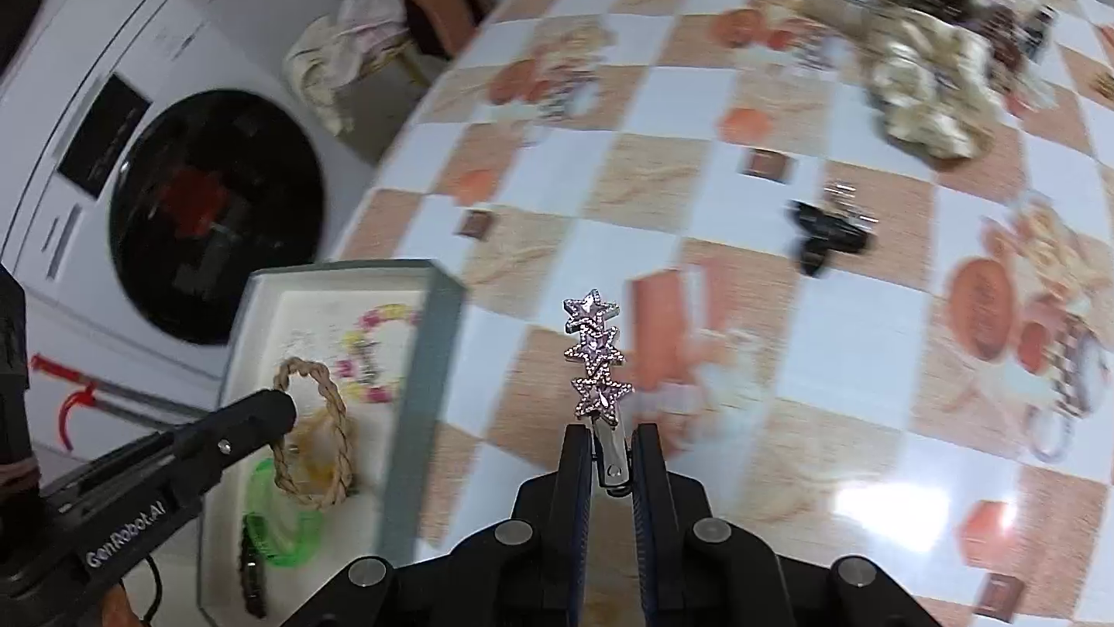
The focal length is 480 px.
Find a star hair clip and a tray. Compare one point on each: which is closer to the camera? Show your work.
Star hair clip: pixel (596, 349), depth ≈ 14.4 cm
Tray: pixel (294, 311), depth ≈ 32.4 cm
Comparison: 14.4 < 32.4
Closer: star hair clip
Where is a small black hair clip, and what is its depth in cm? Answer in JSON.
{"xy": [845, 230], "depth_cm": 19.9}
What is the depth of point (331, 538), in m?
0.239
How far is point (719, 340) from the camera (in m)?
0.217
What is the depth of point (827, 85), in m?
0.249
